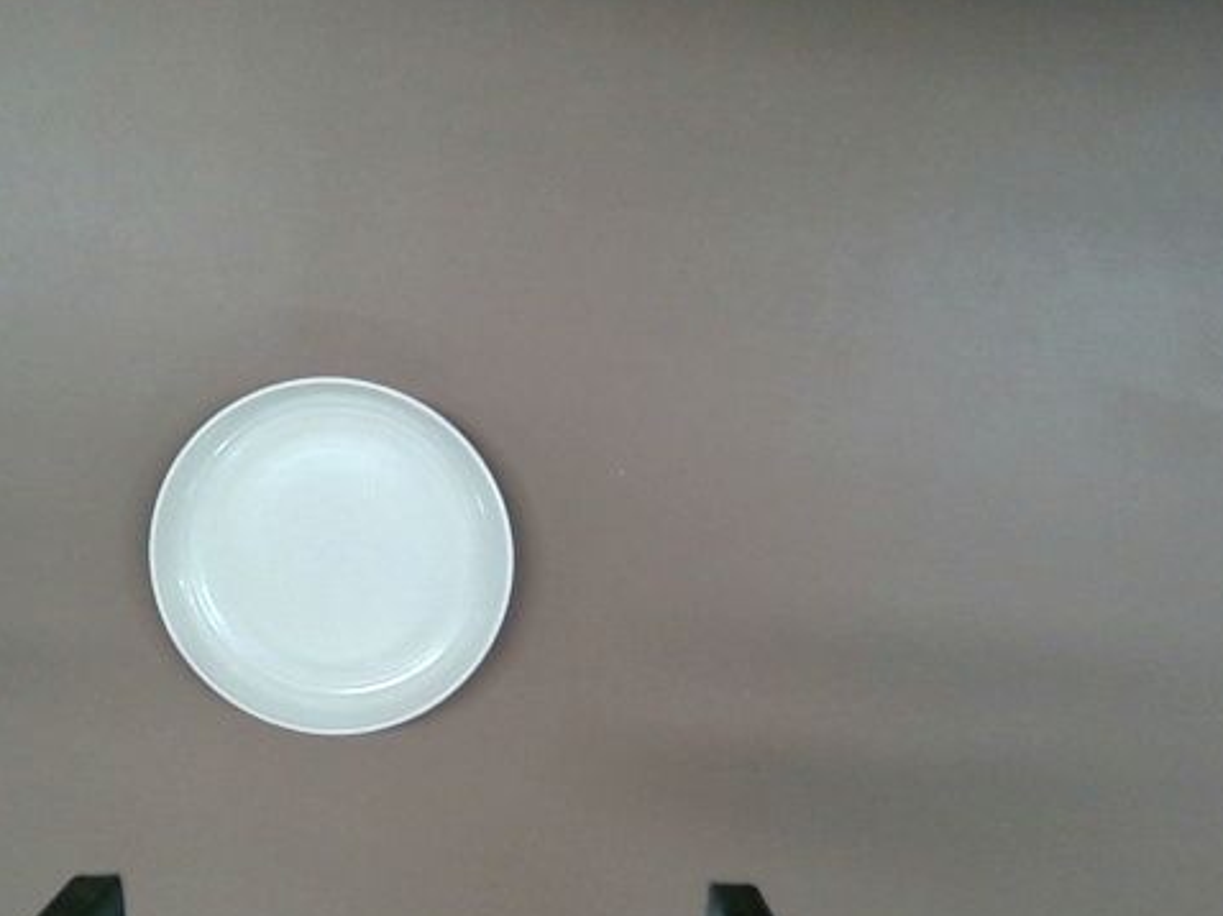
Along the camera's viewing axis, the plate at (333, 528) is 55.4 centimeters out.
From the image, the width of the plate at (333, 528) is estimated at 19.9 centimeters.
